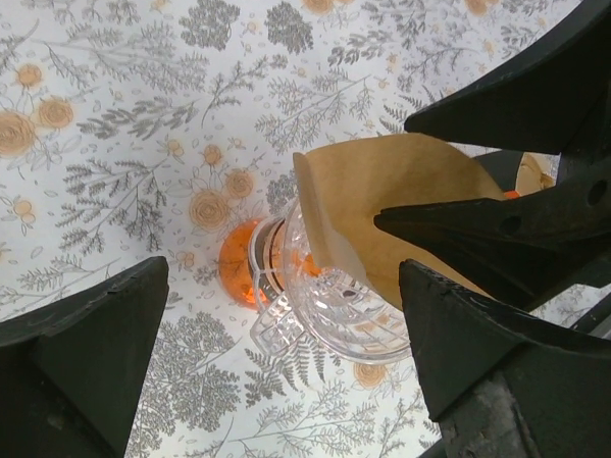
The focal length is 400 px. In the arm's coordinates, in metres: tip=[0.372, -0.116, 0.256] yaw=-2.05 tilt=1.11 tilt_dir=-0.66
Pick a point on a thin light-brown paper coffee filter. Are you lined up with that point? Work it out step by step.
Thin light-brown paper coffee filter: pixel (351, 180)
Where the gripper would land if lowered straight down: (192, 287)
Offset right in the image ~ 0.044 m
Offset up in the image ~ 0.047 m
Image right, in the arm's axes = (cos(yaw), sin(yaw)) = (cos(-2.05), sin(-2.05)) = (-0.461, -0.887)
Image up, in the arm's axes = (-sin(yaw), cos(yaw)) = (0.887, -0.461)
Move = offset right * image right + offset up * image up = 0.044 * (-0.461, -0.887) + 0.047 * (0.887, -0.461) = (0.021, -0.061) m
Goal = tip + move = (0.372, -0.116) + (0.021, -0.061) = (0.393, -0.177) m
Length of the move = sqrt(0.021**2 + (-0.061)**2) = 0.065 m
Lined up (within 0.02 m)? 0.065 >= 0.02, so no
